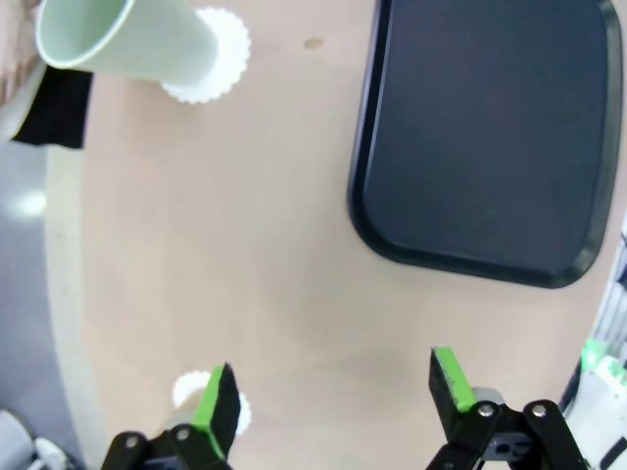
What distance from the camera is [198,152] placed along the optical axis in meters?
0.316

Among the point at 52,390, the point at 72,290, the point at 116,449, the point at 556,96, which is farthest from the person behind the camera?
the point at 52,390

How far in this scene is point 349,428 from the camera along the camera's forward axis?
0.364m

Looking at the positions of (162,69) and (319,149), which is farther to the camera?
(319,149)

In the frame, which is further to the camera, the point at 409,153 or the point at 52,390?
the point at 52,390

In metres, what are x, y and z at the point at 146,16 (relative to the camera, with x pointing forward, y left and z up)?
(0.161, 0.096, 0.130)

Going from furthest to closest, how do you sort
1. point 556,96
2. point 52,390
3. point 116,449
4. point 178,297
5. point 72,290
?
point 52,390
point 72,290
point 178,297
point 556,96
point 116,449

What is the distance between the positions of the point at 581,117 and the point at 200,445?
0.388m

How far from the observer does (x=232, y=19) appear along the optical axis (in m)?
0.285

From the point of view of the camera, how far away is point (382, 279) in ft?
1.058

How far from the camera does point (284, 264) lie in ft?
1.082

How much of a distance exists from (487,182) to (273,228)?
19.9cm

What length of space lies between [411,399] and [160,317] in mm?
286

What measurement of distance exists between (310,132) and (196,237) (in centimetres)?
14.7

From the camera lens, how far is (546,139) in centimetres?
27.4

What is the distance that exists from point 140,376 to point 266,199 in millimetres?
273

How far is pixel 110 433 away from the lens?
42.1 centimetres

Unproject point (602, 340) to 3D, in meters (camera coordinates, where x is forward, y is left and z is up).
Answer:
(0.442, -0.487, -0.167)

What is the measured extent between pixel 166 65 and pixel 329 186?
17.0 centimetres

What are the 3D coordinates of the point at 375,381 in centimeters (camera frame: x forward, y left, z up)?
(34.6, -6.5, -14.5)

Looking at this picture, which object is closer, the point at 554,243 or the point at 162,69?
the point at 162,69

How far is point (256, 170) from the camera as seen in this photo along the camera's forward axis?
0.314 meters

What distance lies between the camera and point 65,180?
1.337m
